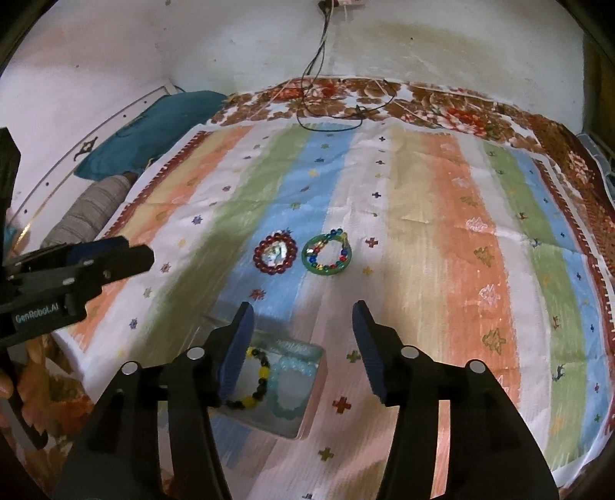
Which object lies further away from the lens, the point at 476,82 or the point at 186,317? Return JSON.
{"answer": "point at 476,82"}

Compute the depth of the point at 491,240 in camera coordinates. Measure in mm. No need to be exact. Return JSON.
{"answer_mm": 310}

What depth would a depth sensor at the camera report for the point at 291,447 in mm? No need to be exact. Return JSON.
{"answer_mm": 181}

Give me the range from the camera to the point at 411,313. Measure in mm. No need to be exact. Return JSON.
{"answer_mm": 266}

